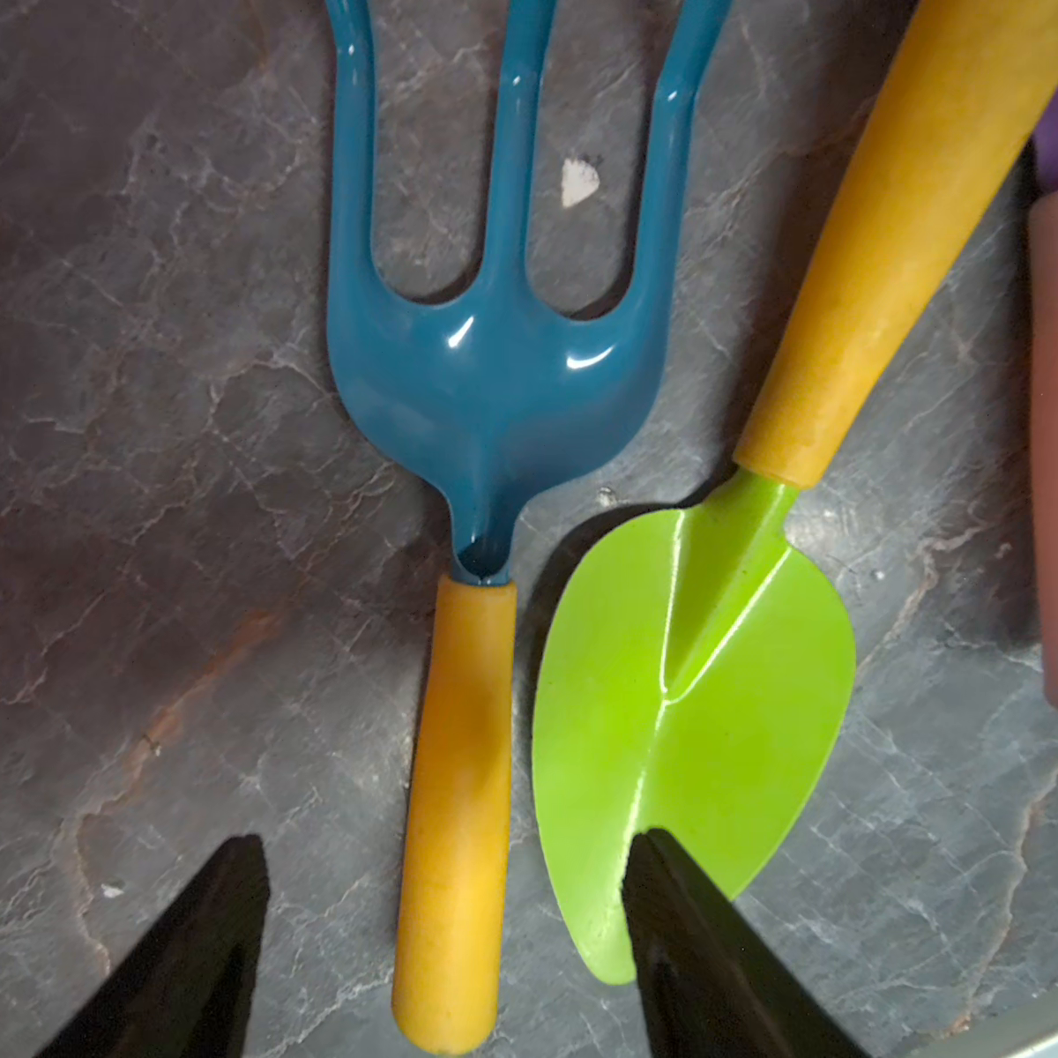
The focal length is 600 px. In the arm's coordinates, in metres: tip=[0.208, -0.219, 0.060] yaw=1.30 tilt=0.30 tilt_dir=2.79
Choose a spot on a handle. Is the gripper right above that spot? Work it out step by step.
Handle: pixel (985, 53)
Going straight down, the gripper lands at: (443, 748)
Error right in the image: about 0.087 m
Error up in the image: about 0.120 m
Image right, in the arm's axes = (cos(yaw), sin(yaw)) = (cos(1.30), sin(1.30)) = (0.267, 0.964)
Image up, in the arm's axes = (-sin(yaw), cos(yaw)) = (-0.964, 0.267)
Move = error right * image right + error up * image up = 0.087 * (0.267, 0.964) + 0.120 * (-0.964, 0.267) = (-0.092, 0.116) m
New position = tip + move = (0.208, -0.219) + (-0.092, 0.116) = (0.116, -0.103) m
Length of the move = sqrt((-0.092)^2 + 0.116^2) = 0.148 m
Lined up (within 0.02 m)? 0.148 >= 0.02, so no
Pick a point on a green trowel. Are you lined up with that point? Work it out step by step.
Green trowel: pixel (696, 663)
Going straight down, the gripper lands at: (443, 748)
Error right in the image: about 0.060 m
Error up in the image: about 0.011 m
Image right, in the arm's axes = (cos(yaw), sin(yaw)) = (cos(1.30), sin(1.30)) = (0.267, 0.964)
Image up, in the arm's axes = (-sin(yaw), cos(yaw)) = (-0.964, 0.267)
Move = error right * image right + error up * image up = 0.060 * (0.267, 0.964) + 0.011 * (-0.964, 0.267) = (0.005, 0.061) m
New position = tip + move = (0.208, -0.219) + (0.005, 0.061) = (0.213, -0.158) m
Length of the move = sqrt(0.005^2 + 0.061^2) = 0.061 m
Lined up (within 0.02 m)? 0.061 >= 0.02, so no
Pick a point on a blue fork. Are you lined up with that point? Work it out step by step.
Blue fork: pixel (496, 394)
Going straight down, the gripper lands at: (443, 748)
Error right in the image: about 0.012 m
Error up in the image: about 0.071 m
Image right, in the arm's axes = (cos(yaw), sin(yaw)) = (cos(1.30), sin(1.30)) = (0.267, 0.964)
Image up, in the arm's axes = (-sin(yaw), cos(yaw)) = (-0.964, 0.267)
Move = error right * image right + error up * image up = 0.012 * (0.267, 0.964) + 0.071 * (-0.964, 0.267) = (-0.065, 0.031) m
New position = tip + move = (0.208, -0.219) + (-0.065, 0.031) = (0.143, -0.188) m
Length of the move = sqrt((-0.065)^2 + 0.031^2) = 0.072 m
Lined up (within 0.02 m)? 0.072 >= 0.02, so no
